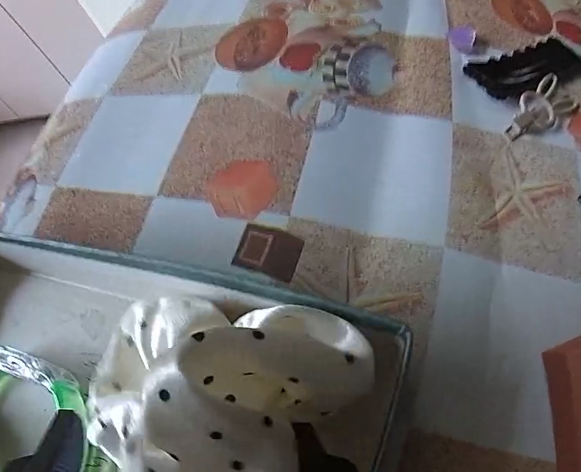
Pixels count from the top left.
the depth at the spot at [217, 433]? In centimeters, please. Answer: I'd say 9.2 centimeters.
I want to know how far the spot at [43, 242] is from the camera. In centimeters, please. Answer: Approximately 14.7 centimeters.
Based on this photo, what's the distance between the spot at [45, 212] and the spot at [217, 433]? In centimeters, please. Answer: Close to 16.5 centimeters.
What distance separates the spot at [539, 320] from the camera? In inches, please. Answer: 5.5 inches, roughly.
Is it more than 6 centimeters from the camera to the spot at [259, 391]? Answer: yes
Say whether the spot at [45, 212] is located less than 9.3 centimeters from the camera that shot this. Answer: no
